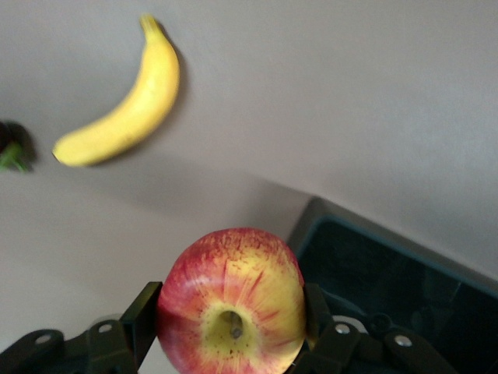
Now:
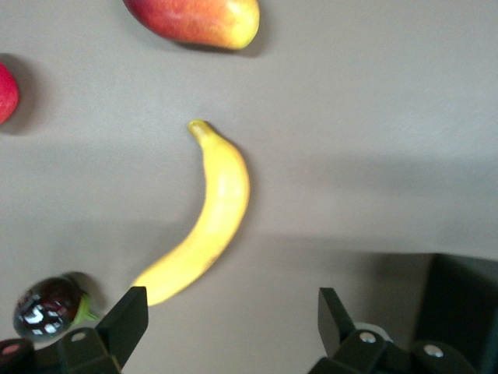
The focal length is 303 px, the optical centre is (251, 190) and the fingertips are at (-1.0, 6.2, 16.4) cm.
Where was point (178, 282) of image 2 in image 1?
[94, 149]
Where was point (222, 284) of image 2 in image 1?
[136, 168]
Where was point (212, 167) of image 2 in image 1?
[148, 60]
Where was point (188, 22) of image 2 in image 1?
out of view
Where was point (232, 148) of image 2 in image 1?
[170, 50]
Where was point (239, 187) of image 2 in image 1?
[165, 82]
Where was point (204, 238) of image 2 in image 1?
[126, 118]
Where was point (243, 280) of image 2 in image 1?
[154, 170]
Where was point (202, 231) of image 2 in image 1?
[126, 112]
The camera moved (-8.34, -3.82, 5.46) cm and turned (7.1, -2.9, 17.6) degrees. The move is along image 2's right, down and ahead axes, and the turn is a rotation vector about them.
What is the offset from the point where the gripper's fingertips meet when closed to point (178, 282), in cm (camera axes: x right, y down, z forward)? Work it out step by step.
In image 1: (94, 149)
Lens distortion: small
With the camera's turn undone = (94, 149) rotated by (-7.1, 2.9, -17.6) degrees = (113, 233)
Disparity in x = 113 - 178 = -65 px
Pixels from centre = 113 - 251 = -138 px
Depth = (focal length * move right - pixels from centre * move ahead) / disparity = (303 * (-8.34) - (-138) * 5.46) / (-65) = (-2527.02 - (-753.48)) / (-65) = -1773.54 / (-65) = 27.3 cm
Right of the camera = (x - centre x) * depth / focal length = (178 - 251) * 27.3 / 303 = -6.6 cm
Down from the camera = (y - centre y) * depth / focal length = (282 - 190) * 27.3 / 303 = 8.3 cm
From the fingertips = (right, down, depth) - fingertips = (-6.6, 8.3, 27.3) - (-1.0, 6.2, 16.4) = (-5.6, 2.1, 10.9) cm
Would the fingertips close on that exact spot? no
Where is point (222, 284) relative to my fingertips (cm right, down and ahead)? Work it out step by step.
In image 1: (136, 168)
Lens distortion: small
With the camera's turn undone = (136, 168) rotated by (-7.1, 2.9, -17.6) degrees = (157, 238)
Disparity in x = 157 - 222 = -65 px
Pixels from centre = 157 - 251 = -94 px
Depth = (focal length * move right - pixels from centre * move ahead) / disparity = (303 * (-8.34) - (-94) * 5.46) / (-65) = (-2527.02 - (-513.24)) / (-65) = -2013.78 / (-65) = 31.0 cm
Right of the camera = (x - centre x) * depth / focal length = (222 - 251) * 31.0 / 303 = -3.0 cm
Down from the camera = (y - centre y) * depth / focal length = (284 - 190) * 31.0 / 303 = 9.6 cm
From the fingertips = (right, down, depth) - fingertips = (-3.0, 9.6, 31.0) - (-1.0, 6.2, 16.4) = (-2.0, 3.4, 14.6) cm
Would the fingertips close on that exact spot? no
